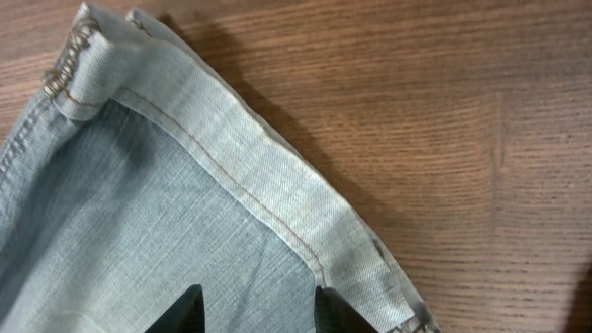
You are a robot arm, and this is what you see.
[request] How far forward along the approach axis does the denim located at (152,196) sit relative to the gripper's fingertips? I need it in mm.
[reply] 77 mm.
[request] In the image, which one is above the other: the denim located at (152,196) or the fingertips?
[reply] The denim located at (152,196).
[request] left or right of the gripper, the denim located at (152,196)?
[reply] Left.
